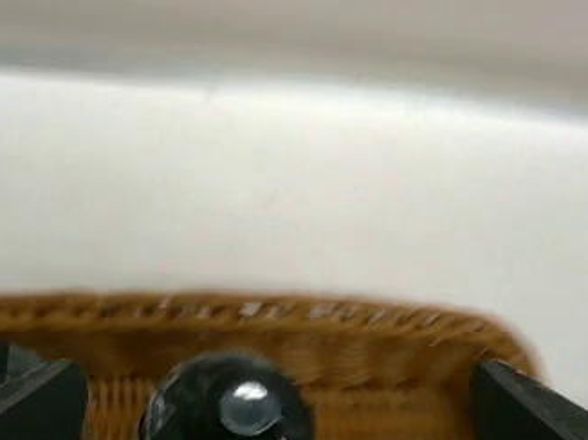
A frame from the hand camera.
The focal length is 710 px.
Could you estimate how far the spot at (49, 6) is from the camera?
A. 44.5 centimetres
B. 20.3 centimetres
A
Identify whichever of the spot at (141, 20) and the spot at (147, 415) lies farther from the camera.
A. the spot at (141, 20)
B. the spot at (147, 415)
A
Using depth, how far is the spot at (267, 421) from the spot at (147, 415)?
A. 8.6 centimetres
B. 4.5 centimetres
B
the spot at (585, 193) or the spot at (267, 421) nearer to camera
A. the spot at (267, 421)
B. the spot at (585, 193)
A
